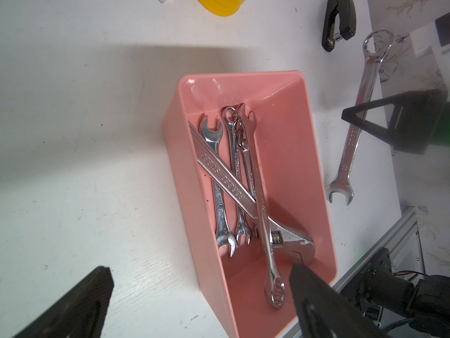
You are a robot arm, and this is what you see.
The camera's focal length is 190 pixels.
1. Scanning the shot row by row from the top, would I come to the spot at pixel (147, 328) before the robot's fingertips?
No.
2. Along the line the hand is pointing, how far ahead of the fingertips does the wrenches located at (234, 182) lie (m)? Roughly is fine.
Projected onto the approach axis, the distance from the fingertips to the wrenches located at (234, 182) comes to 0.14 meters.
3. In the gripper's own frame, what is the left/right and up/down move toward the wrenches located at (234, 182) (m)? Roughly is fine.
To line the gripper up with the wrenches located at (234, 182) in its own frame, it should move 0.04 meters right and 0.03 meters down.
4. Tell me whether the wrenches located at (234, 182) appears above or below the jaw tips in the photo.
The wrenches located at (234, 182) appears above the jaw tips in the photo.
